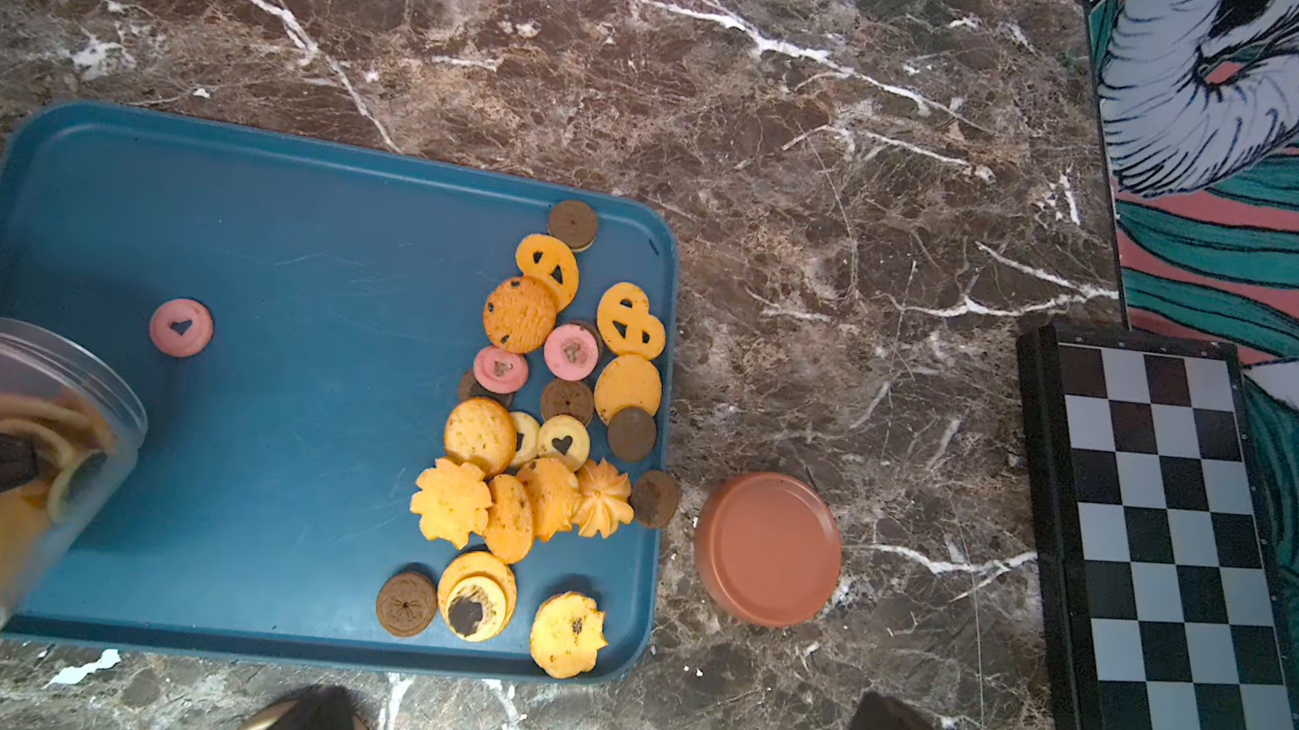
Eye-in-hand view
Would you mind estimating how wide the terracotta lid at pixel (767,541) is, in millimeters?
85
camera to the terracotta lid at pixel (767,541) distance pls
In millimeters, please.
296
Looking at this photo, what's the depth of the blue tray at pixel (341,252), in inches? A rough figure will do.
12
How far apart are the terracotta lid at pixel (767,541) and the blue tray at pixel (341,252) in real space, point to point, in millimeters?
295
